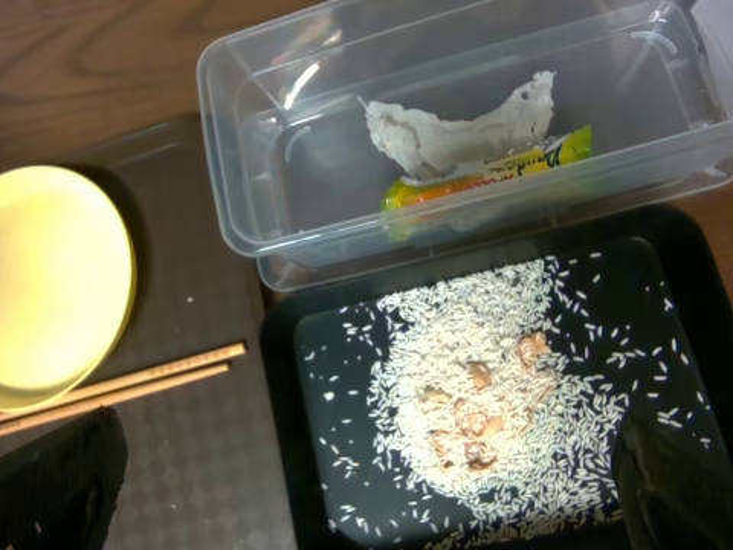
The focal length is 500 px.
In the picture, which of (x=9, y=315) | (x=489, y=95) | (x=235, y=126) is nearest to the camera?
(x=235, y=126)

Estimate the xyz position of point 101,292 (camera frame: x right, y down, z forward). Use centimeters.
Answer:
(-20.1, 1.3, 37.3)

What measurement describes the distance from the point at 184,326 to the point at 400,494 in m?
0.19

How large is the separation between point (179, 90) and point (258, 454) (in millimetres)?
290

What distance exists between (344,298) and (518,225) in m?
0.13

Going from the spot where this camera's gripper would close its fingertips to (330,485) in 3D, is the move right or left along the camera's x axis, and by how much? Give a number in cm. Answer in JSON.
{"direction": "left", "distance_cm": 2.3}

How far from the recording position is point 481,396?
0.32 meters

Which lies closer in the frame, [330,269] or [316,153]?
[330,269]

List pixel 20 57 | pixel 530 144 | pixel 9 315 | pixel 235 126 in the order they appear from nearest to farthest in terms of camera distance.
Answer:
pixel 235 126 < pixel 530 144 < pixel 9 315 < pixel 20 57

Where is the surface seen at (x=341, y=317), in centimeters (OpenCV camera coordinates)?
(-1.8, 2.9, 34.8)

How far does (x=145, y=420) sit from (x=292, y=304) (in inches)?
5.47

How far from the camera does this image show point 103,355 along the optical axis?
0.36 metres

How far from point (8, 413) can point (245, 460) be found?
0.19 metres

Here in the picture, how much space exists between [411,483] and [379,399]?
57 millimetres

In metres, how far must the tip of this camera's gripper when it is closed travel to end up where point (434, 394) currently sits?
0.24

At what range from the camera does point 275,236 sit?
1.085 ft

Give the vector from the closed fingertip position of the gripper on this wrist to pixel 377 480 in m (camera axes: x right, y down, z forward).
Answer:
(0.009, 0.100, 0.229)

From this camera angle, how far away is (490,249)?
323 mm

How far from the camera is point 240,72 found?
1.000 feet

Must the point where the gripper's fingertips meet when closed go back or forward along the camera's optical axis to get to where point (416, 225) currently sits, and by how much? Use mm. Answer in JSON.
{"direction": "forward", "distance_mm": 196}

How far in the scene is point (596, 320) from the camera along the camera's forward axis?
322mm

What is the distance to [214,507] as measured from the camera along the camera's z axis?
13.26 inches

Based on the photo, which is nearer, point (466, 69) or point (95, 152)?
point (466, 69)

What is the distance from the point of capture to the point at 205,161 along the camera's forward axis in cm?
38.3

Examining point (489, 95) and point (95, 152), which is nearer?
point (489, 95)

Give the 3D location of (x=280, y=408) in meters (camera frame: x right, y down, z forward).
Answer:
(-0.056, 0.087, 0.323)

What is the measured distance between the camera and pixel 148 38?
0.41 meters
